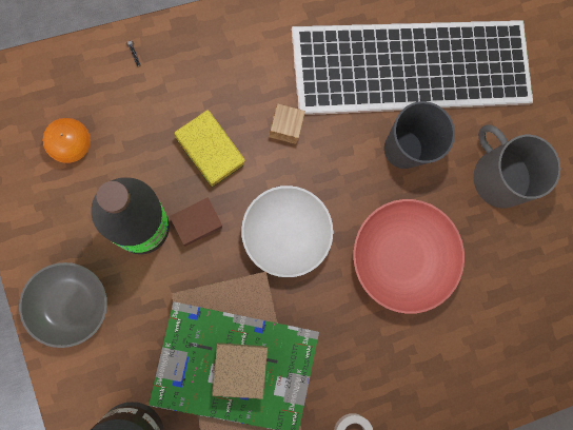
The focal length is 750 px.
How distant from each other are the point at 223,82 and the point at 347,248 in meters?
0.296

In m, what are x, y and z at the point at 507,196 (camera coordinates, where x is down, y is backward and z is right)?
(-0.026, -1.021, 0.307)

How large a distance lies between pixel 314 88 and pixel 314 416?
0.464 metres

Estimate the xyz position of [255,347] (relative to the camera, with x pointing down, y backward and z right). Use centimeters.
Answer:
(16.4, -93.0, -3.8)

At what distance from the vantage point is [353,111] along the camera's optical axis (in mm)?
1079

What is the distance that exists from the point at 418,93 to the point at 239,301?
1.322 feet

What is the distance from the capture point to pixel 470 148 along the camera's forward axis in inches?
43.40

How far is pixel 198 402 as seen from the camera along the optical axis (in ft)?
3.133

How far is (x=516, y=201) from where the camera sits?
1.030 metres

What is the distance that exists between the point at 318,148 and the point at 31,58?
1.373ft

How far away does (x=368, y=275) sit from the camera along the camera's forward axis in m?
1.050

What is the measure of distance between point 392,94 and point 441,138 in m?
0.113

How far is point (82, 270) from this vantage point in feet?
3.292

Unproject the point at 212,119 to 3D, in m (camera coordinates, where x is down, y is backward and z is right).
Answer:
(-0.131, -1.034, -0.102)

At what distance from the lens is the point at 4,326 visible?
1.917 meters

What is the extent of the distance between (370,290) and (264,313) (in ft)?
0.504

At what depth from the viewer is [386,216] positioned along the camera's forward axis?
3.474 ft

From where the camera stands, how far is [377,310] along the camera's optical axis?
106.0cm

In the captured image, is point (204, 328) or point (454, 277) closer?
point (204, 328)
